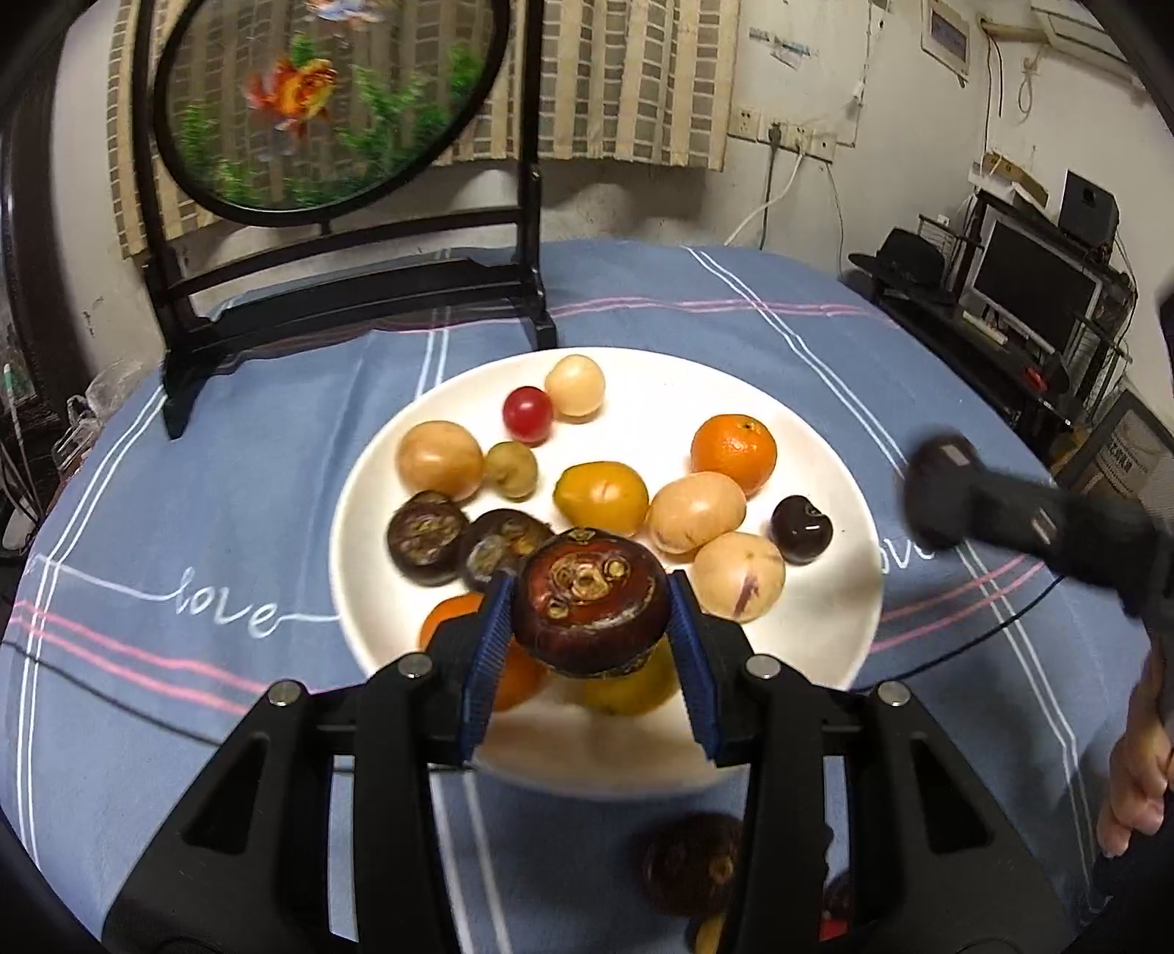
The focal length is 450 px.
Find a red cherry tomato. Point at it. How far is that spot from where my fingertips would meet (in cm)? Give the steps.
Where the fingertips would meet: at (585, 582), depth ≈ 13.1 cm
Red cherry tomato: at (527, 415), depth ≈ 24.6 cm
Ahead = object depth − fingertip depth = 24.6 − 13.1 = 11.5 cm
Right of the fingertips ≈ -3.2 cm
Down from the fingertips ≈ -6.2 cm
Straight-line distance = √(ahead² + right² + down²) = √(11.5² + (-3.2)² + (-6.2)²) = 13.5 cm
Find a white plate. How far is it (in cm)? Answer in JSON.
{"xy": [822, 632], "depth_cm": 16.7}
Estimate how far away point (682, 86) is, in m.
0.66
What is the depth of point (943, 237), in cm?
89.8
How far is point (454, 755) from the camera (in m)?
0.06
